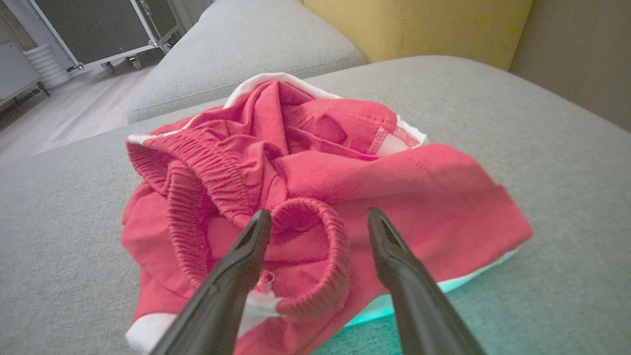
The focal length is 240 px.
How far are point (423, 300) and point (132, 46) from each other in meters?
2.784

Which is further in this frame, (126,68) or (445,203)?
(126,68)

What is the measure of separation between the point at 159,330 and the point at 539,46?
29.53 inches

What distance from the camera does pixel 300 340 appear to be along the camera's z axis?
103 mm

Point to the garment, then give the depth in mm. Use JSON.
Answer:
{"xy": [344, 162], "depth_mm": 122}

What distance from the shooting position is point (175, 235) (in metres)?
0.115

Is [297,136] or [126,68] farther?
[126,68]

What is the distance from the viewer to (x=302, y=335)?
103 mm

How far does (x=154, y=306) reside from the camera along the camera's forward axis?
11.5 cm

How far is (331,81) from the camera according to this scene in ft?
1.081

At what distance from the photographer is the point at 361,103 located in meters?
0.163

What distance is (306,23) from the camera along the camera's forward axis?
686mm

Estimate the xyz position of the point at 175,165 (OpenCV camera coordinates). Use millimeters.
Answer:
(-72, -16, 123)

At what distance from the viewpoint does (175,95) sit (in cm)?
50.0

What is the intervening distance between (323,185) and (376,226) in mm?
37

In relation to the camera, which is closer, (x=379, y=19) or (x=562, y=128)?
(x=562, y=128)

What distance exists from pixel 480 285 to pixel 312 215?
0.306ft

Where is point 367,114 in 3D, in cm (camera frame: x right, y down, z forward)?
(3.4, -5.5, 16.0)
